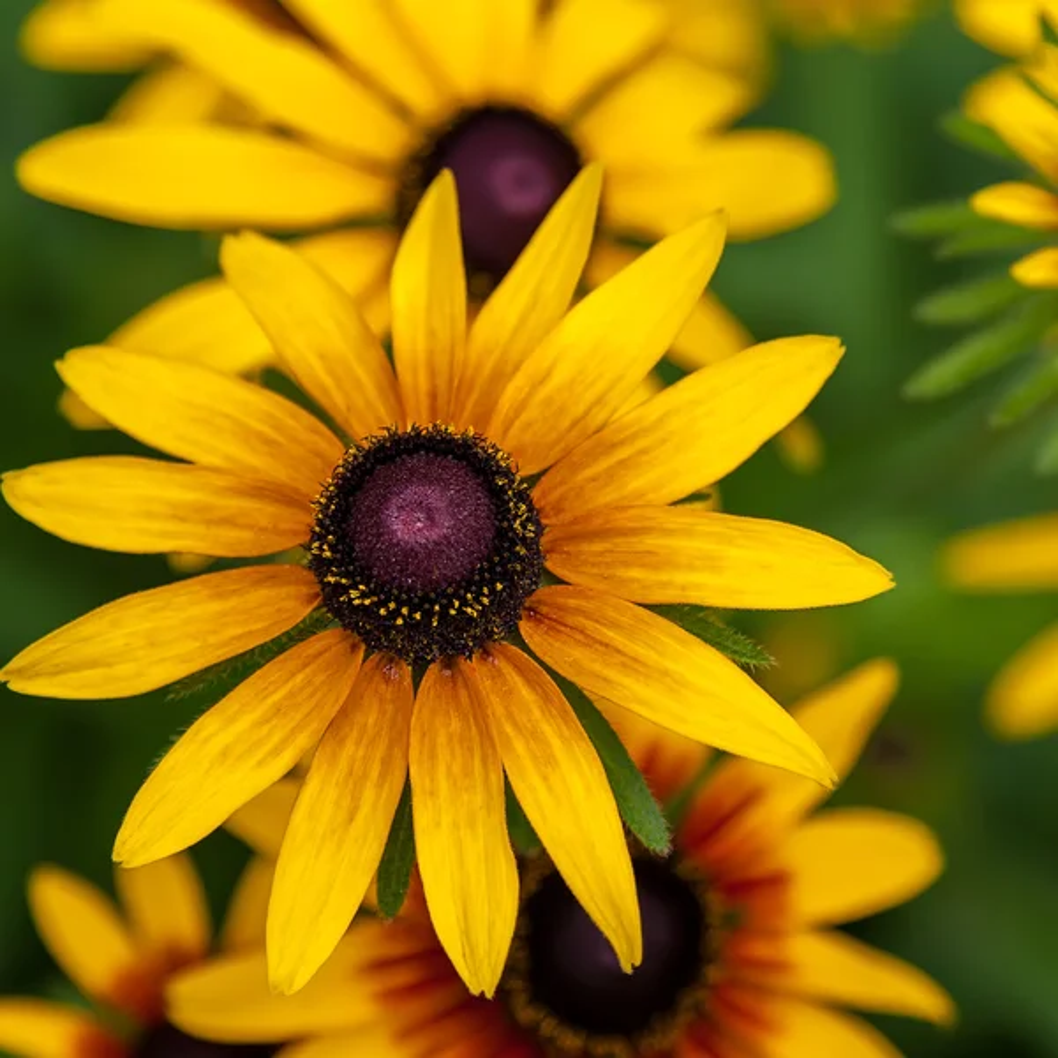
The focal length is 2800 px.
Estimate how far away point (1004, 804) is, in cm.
37.2
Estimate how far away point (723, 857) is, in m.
0.266
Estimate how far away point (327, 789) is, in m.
0.227
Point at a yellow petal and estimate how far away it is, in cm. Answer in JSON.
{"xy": [200, 177], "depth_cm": 27.8}
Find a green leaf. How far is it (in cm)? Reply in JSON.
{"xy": [621, 773], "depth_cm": 22.9}
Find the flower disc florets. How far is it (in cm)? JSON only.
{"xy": [425, 543], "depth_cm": 22.9}
